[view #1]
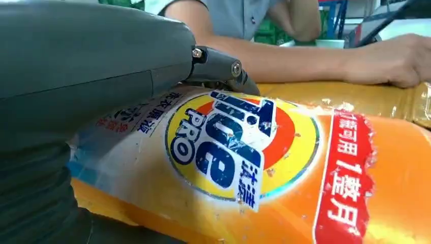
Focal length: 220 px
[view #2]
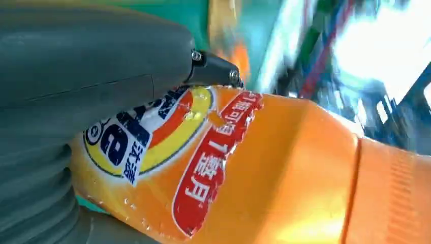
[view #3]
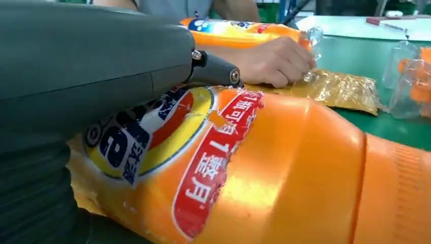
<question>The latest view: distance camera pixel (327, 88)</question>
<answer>About 29.0 cm</answer>
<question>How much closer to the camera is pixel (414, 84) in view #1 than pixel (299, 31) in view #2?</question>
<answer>76.9 cm</answer>
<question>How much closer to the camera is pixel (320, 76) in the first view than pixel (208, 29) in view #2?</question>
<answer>11.1 cm</answer>
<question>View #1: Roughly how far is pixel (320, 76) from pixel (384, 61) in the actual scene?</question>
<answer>About 7.7 cm</answer>
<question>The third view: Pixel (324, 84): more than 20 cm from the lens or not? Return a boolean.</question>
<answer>True</answer>
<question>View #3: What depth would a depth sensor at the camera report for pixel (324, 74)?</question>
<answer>About 33.4 cm</answer>
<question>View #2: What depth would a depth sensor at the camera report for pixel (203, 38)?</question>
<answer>About 43.5 cm</answer>
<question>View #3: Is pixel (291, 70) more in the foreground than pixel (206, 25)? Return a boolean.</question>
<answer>True</answer>
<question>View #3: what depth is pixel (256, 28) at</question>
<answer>About 40.4 cm</answer>
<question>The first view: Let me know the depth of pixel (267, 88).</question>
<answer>About 33.4 cm</answer>
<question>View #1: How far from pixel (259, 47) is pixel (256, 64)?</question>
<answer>About 2.8 cm</answer>
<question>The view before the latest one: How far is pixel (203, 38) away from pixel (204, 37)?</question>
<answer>About 0.3 cm</answer>
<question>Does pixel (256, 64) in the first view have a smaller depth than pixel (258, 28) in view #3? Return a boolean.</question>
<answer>True</answer>
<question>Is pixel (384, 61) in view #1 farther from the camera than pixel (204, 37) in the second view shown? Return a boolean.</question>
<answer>False</answer>
